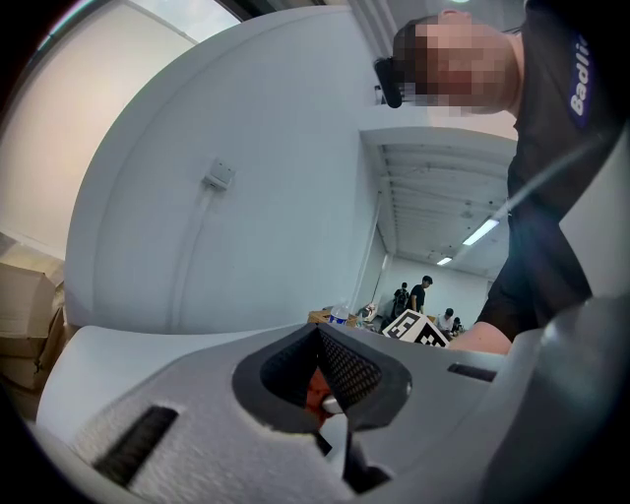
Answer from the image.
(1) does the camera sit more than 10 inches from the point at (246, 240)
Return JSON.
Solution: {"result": true}
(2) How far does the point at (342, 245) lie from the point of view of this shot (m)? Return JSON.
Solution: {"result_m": 1.310}
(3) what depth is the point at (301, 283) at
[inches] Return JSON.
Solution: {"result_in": 35.8}
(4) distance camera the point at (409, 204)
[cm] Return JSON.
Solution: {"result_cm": 238.1}
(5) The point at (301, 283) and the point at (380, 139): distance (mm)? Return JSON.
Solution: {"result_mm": 1479}
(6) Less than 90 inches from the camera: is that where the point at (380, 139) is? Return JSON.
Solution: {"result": true}
